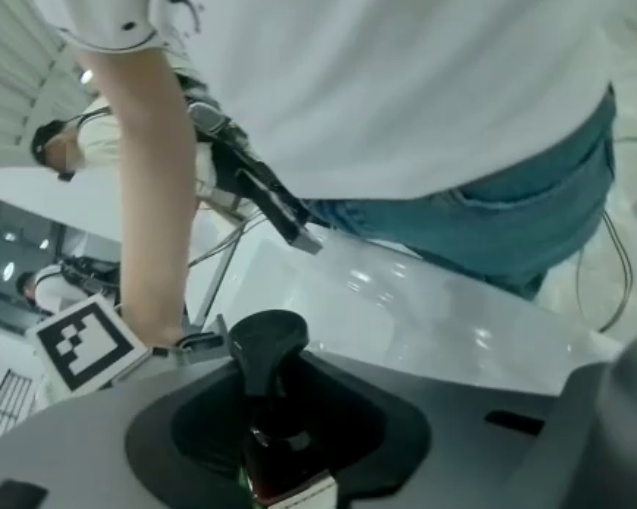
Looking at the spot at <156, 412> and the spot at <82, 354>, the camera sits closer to the spot at <156, 412>.
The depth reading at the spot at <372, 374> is 7.8 cm.
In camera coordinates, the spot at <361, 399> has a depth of 6.7 cm.
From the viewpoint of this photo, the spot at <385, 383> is 7.2 cm away.
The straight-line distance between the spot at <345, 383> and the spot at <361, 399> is 0.8 cm.
